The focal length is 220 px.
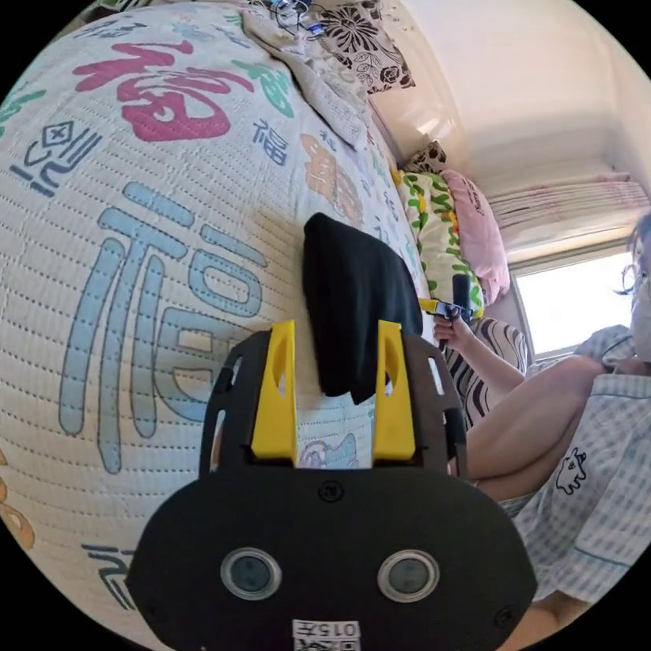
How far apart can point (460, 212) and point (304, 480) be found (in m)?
1.479

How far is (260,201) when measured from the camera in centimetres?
19.4

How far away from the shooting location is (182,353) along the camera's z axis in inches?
4.67

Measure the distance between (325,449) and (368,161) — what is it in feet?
2.570

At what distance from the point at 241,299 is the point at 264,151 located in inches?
7.58

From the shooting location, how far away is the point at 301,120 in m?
0.306

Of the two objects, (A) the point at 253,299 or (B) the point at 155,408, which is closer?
(B) the point at 155,408

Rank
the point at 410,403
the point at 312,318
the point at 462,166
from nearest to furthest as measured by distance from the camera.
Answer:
the point at 410,403 < the point at 312,318 < the point at 462,166

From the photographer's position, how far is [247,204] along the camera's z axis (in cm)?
17.9

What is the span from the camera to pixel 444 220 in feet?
3.368

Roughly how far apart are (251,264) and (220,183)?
3.11 inches

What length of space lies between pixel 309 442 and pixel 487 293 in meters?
1.327

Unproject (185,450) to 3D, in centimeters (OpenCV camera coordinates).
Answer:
(-8.3, 7.4, 10.4)

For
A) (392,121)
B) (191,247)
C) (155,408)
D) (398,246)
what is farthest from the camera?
(392,121)

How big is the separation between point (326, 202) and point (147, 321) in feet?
0.956

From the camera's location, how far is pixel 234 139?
17.1 centimetres

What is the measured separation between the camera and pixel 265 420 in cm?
7.1

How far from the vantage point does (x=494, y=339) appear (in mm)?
920

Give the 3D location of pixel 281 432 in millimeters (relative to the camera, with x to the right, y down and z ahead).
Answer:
(-15, 35, 68)

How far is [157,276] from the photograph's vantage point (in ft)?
0.365

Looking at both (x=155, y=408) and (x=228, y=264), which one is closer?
(x=155, y=408)

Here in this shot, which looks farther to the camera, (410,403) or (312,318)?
(312,318)

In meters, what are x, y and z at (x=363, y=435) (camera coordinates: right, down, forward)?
(0.048, 0.142, 0.263)
